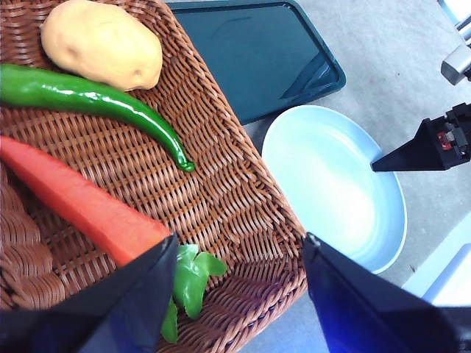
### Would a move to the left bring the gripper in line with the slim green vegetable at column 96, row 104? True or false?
true

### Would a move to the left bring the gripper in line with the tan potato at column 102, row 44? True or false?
true

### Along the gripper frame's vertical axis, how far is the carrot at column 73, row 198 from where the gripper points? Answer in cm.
2.1 cm down

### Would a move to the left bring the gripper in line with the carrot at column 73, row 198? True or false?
true

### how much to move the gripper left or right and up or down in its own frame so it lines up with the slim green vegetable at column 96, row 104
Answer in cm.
11.4 cm to the left, then 3.3 cm up

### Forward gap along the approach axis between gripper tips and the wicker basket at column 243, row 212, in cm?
roughly 15.1 cm

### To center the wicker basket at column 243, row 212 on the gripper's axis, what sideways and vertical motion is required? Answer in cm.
0.1 cm to the right, then 5.8 cm down

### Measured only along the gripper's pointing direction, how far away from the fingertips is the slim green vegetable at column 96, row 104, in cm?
roughly 16.1 cm

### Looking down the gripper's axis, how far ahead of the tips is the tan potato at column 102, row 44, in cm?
roughly 16.0 cm

